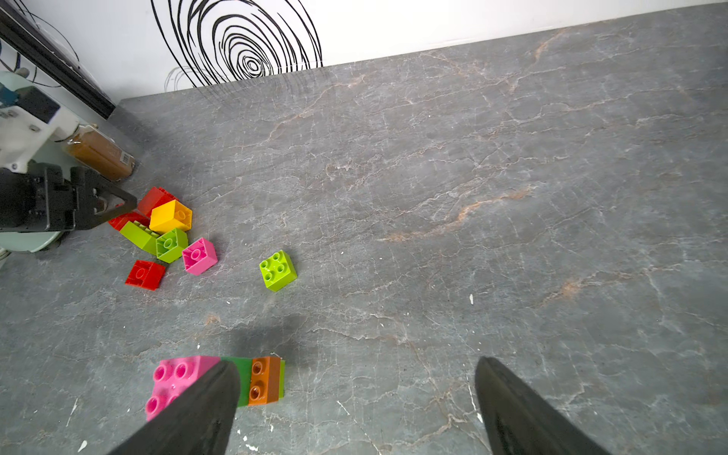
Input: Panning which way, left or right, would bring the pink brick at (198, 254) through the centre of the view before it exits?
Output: left
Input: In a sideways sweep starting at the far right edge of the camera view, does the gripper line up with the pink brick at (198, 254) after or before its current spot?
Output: after
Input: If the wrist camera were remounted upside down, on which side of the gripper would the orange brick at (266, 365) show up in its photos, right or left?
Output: right
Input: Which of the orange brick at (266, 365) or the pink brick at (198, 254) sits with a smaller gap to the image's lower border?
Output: the orange brick
